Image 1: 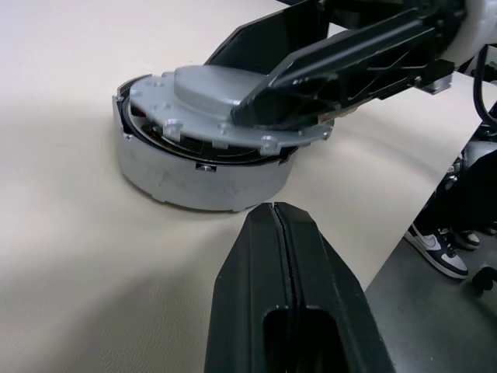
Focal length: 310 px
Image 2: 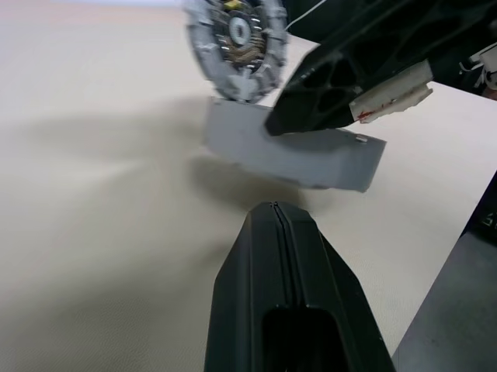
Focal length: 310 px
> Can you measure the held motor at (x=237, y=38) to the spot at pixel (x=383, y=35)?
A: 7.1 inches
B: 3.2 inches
B
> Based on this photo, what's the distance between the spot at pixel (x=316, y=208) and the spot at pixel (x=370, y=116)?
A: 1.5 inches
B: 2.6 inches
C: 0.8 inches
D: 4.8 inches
B
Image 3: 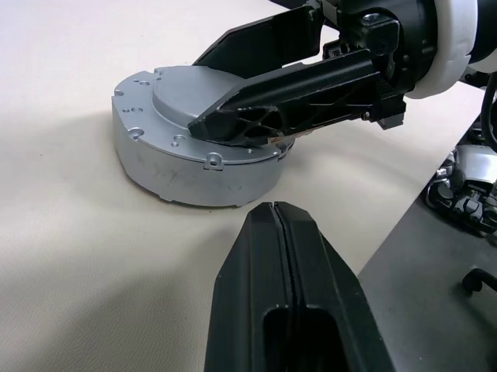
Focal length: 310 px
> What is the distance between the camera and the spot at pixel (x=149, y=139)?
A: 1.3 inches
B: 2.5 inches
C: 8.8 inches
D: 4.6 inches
D
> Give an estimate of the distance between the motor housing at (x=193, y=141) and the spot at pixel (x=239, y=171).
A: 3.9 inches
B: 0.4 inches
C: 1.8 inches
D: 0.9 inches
D
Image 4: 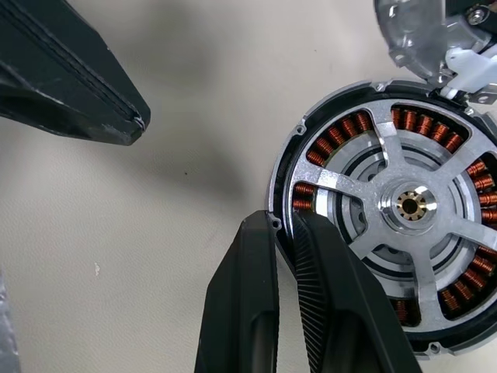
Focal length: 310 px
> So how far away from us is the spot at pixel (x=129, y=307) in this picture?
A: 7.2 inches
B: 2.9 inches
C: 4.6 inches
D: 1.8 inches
C
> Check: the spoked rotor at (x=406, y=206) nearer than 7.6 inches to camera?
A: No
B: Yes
B
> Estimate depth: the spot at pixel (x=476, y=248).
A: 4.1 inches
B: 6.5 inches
A
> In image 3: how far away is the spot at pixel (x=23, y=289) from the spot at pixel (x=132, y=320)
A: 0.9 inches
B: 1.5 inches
B
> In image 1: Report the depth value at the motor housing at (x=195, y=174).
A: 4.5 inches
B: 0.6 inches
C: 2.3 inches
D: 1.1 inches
A
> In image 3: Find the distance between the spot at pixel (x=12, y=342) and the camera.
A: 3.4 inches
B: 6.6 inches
A
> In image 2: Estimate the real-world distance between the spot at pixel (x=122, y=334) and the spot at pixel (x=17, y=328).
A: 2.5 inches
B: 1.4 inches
B
